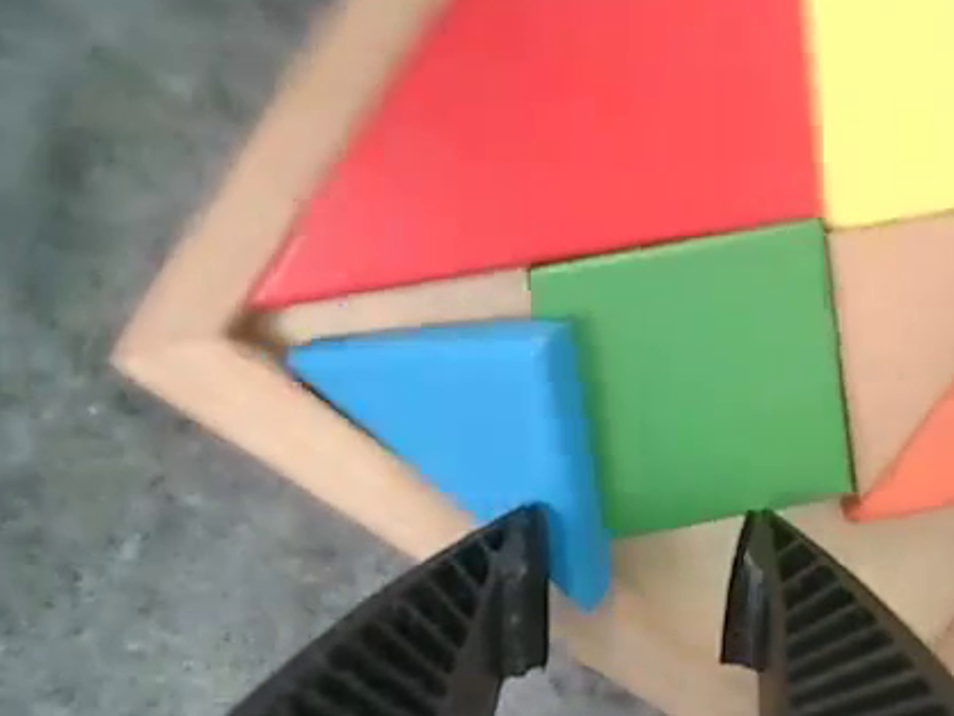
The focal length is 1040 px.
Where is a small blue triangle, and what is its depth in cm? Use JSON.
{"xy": [474, 403], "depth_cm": 12.6}
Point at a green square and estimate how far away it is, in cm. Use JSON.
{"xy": [708, 335], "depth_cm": 12.9}
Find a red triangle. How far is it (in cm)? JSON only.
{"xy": [607, 97], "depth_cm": 12.2}
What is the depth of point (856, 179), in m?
0.126
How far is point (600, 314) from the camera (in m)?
0.127
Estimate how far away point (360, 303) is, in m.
0.127
